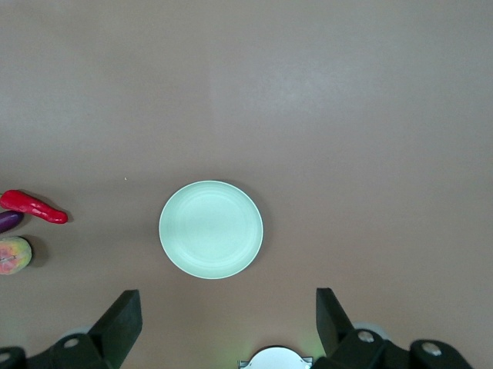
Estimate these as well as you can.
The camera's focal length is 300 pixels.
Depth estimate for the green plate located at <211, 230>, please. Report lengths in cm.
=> 65.8
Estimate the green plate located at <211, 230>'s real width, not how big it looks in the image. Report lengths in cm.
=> 22.1
